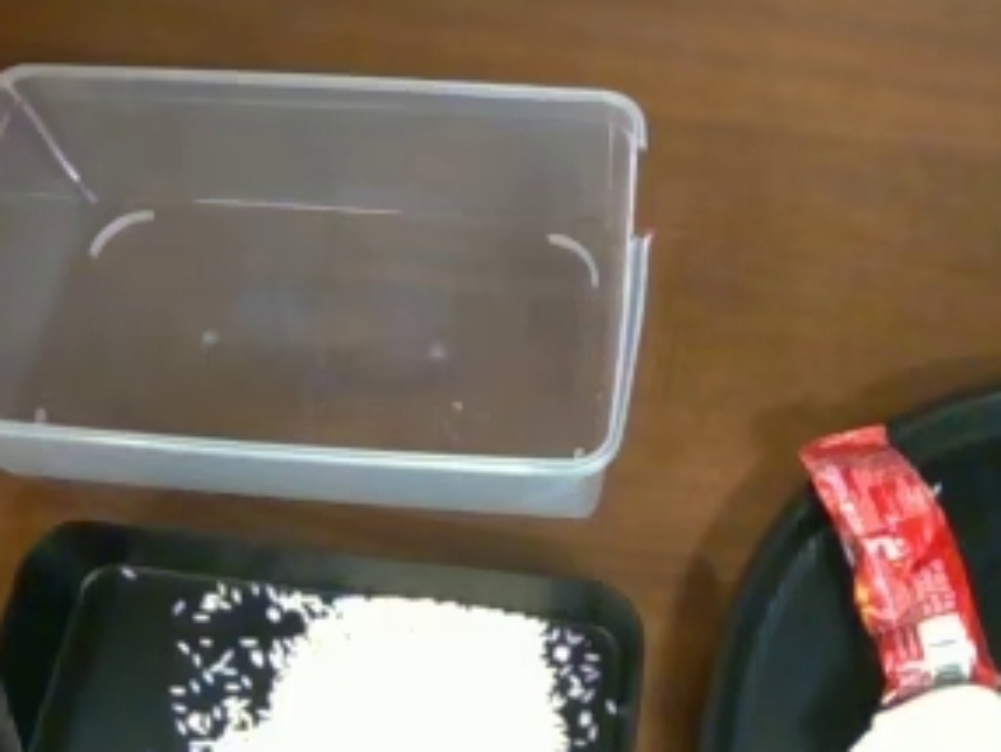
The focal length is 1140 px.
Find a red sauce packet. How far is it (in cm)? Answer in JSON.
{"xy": [911, 582], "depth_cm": 48.1}
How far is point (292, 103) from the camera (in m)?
0.541
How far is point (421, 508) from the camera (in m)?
0.532
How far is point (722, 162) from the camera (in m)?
0.625
